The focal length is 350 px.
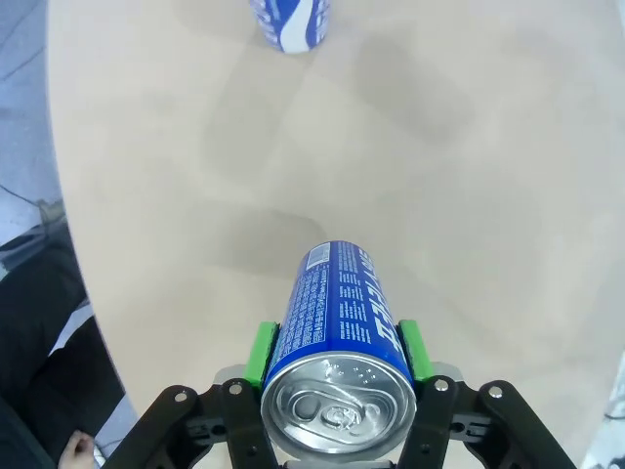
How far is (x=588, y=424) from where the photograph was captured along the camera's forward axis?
0.332 m

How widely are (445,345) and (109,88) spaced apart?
373mm

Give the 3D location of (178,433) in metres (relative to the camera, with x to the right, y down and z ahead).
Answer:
(-0.038, 0.055, 0.086)

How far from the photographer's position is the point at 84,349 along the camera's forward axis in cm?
68.1

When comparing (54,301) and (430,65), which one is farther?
(54,301)

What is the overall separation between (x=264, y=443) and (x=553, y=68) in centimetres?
34.5

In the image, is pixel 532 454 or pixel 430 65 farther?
pixel 430 65

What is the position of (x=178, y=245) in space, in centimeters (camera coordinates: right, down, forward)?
(-11.0, 0.4, 28.0)

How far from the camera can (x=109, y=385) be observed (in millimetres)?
683

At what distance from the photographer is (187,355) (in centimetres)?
30.5

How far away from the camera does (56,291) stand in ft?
1.906

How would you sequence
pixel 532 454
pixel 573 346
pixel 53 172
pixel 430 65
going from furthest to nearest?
pixel 53 172
pixel 573 346
pixel 430 65
pixel 532 454

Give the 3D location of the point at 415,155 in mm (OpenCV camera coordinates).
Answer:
(81, -66, 259)

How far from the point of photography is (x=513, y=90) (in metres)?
0.244

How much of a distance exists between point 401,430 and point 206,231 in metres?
0.220

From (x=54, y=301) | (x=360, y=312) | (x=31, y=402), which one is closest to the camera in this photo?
(x=360, y=312)

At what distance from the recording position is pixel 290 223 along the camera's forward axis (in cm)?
27.4

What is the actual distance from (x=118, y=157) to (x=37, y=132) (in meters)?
1.337

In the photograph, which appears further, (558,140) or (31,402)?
(31,402)

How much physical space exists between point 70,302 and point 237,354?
550mm

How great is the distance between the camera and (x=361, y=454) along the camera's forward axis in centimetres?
10.4

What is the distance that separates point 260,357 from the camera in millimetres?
117

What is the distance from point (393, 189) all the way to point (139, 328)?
25.8cm
